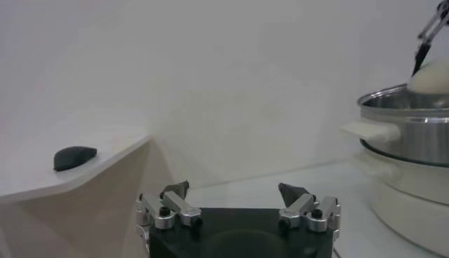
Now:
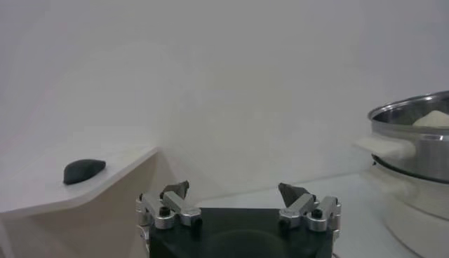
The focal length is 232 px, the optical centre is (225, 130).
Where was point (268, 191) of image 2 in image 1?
[260, 179]
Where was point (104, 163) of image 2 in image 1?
[95, 150]
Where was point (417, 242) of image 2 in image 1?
[399, 223]
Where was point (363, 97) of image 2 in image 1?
[354, 85]
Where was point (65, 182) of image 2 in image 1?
[55, 169]
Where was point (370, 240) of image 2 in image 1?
[357, 223]
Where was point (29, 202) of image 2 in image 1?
[18, 188]
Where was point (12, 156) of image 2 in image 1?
[1, 145]
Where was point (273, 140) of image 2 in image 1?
[265, 128]
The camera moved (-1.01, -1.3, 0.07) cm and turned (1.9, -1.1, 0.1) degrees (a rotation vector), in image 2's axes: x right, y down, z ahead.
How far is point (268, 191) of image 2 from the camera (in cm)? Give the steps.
Match in image 1: (260, 179)
Lens distortion: small
Corrected for the turn = (260, 179) rotated by (-1.9, 1.1, -0.1) degrees = (265, 187)
Shift in y = 187 - 191 = -4 px, too small to triangulate
Depth ≈ 69.4 cm
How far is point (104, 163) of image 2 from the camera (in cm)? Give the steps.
Match in image 1: (95, 150)
Lens distortion: small
Corrected for the turn = (95, 150) rotated by (-1.9, 1.1, -0.1) degrees = (100, 158)
Shift in y = 158 - 163 = -5 px, too small to triangulate
Depth ≈ 59.4 cm
